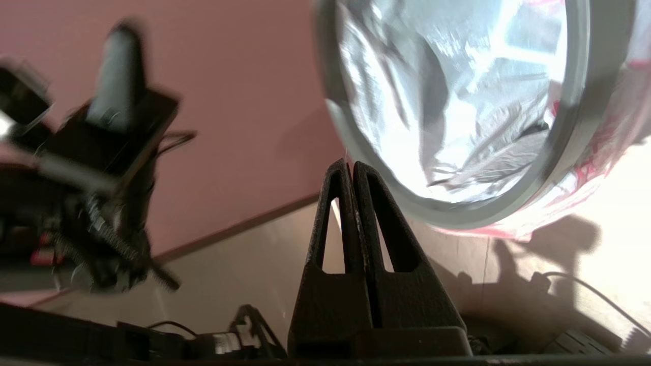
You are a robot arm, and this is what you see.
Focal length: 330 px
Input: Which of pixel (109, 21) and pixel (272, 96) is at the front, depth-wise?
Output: pixel (109, 21)
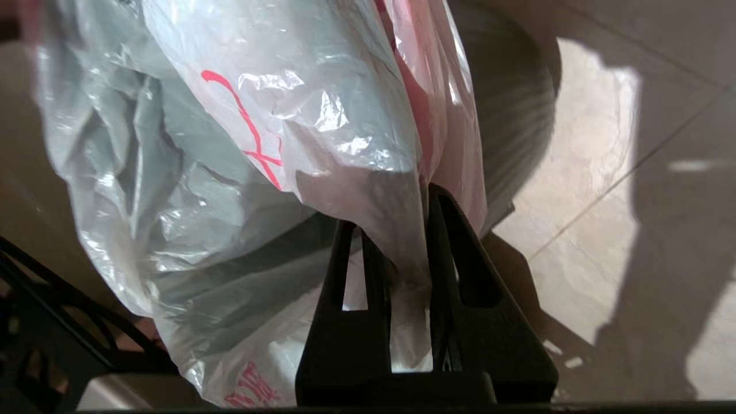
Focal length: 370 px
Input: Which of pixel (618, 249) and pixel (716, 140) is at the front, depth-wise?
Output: pixel (716, 140)
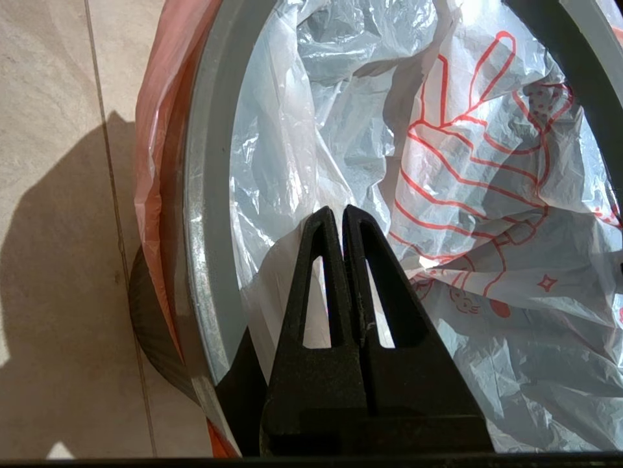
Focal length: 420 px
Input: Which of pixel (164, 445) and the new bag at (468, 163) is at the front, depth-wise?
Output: the new bag at (468, 163)
